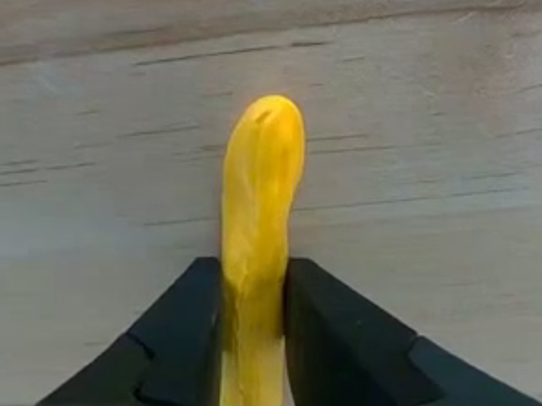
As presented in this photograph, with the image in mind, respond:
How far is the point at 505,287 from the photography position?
0.119 meters

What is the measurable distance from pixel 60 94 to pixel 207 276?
0.124 ft

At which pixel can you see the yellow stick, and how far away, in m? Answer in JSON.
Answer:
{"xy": [257, 246], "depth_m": 0.099}

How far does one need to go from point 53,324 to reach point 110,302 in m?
0.013

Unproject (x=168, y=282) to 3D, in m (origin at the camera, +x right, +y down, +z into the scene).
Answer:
(-0.019, 0.015, 0.112)

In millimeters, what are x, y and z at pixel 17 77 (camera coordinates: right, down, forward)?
(-41, -20, 93)

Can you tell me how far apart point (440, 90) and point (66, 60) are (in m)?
0.060

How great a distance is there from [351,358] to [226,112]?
0.045 meters

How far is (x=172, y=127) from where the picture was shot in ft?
0.324

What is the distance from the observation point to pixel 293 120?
0.097 metres

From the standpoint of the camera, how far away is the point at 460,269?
11.6 cm

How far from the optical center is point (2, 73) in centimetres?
9.2

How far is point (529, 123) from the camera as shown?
0.104 m

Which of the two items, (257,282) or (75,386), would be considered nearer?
(75,386)

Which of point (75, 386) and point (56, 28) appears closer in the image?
point (75, 386)

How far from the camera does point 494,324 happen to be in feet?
0.401

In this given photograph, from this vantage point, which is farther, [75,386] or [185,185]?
[185,185]

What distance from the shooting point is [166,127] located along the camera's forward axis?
9.9 cm
